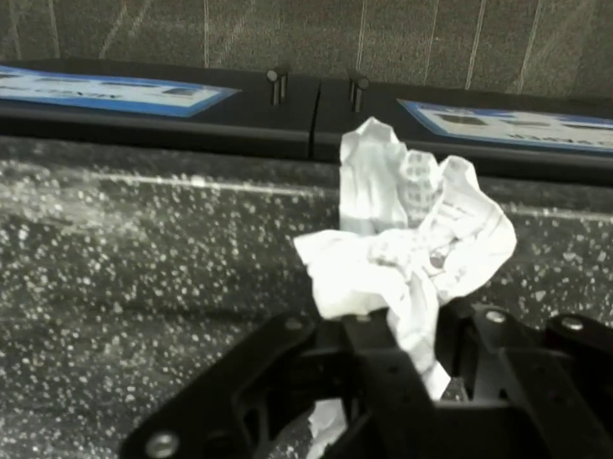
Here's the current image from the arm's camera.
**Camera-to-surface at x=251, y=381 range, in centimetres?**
Its depth is about 10 cm.

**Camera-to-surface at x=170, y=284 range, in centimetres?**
Its depth is about 18 cm.

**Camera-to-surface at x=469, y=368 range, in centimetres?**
Its depth is about 12 cm.

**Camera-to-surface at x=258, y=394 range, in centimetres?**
Its depth is about 10 cm.

